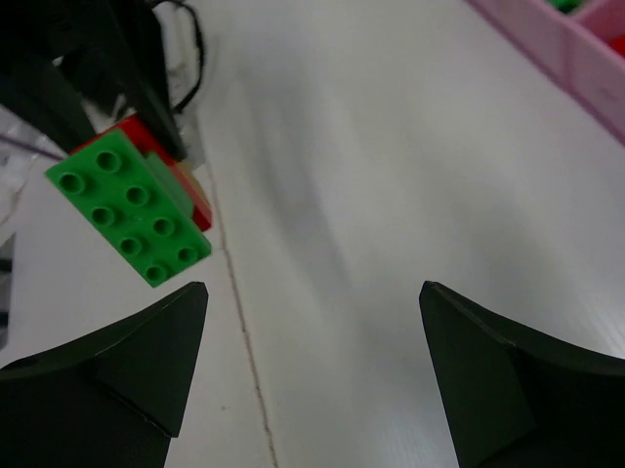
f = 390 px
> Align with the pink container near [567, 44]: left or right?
right
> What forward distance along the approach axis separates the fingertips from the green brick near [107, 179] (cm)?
3.3 cm
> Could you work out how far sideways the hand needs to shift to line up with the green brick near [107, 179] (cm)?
left: 7.9 cm
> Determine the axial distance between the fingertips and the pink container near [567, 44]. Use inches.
6.4 in
